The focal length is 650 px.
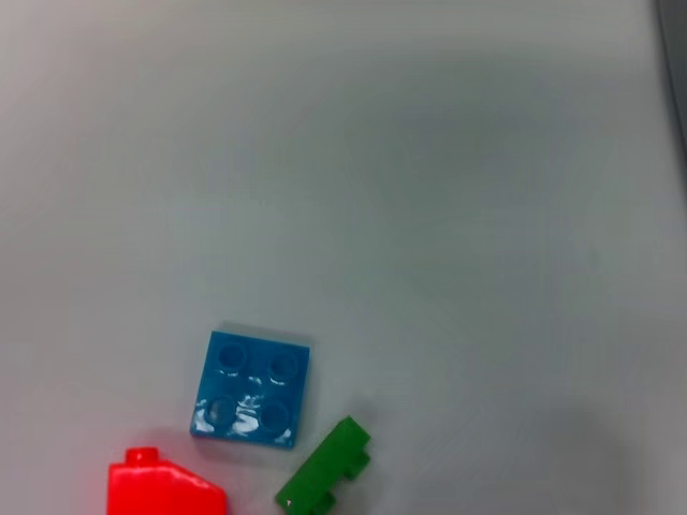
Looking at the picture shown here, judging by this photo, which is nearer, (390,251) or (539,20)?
(390,251)

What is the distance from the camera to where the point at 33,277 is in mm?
207

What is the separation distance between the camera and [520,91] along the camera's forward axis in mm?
258

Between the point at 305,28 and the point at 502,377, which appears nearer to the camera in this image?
the point at 502,377

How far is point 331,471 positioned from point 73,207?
0.12 meters

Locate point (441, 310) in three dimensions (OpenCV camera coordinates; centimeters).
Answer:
(3.2, 1.7, 22.3)

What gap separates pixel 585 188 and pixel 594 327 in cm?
5.4

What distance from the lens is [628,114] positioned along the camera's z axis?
0.26 m

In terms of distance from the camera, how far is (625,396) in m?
0.22

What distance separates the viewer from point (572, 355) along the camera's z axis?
8.83 inches

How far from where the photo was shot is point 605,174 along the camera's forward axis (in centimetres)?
25.1

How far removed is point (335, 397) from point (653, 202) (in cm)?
14.3

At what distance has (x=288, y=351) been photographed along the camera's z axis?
20.1 cm

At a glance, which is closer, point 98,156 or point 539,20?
point 98,156

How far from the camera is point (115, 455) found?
0.633 ft

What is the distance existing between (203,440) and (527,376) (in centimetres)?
10.7

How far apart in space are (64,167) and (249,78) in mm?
72

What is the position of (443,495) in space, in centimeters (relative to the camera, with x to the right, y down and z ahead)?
(2.9, 7.3, 20.3)

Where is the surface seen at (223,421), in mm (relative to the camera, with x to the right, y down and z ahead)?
(-37, 47, 191)

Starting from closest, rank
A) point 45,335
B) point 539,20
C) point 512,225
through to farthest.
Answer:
point 45,335 < point 512,225 < point 539,20

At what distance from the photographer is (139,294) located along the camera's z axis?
21.0 cm

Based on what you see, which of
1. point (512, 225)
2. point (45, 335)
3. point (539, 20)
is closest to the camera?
point (45, 335)

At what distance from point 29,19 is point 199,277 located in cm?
11.6
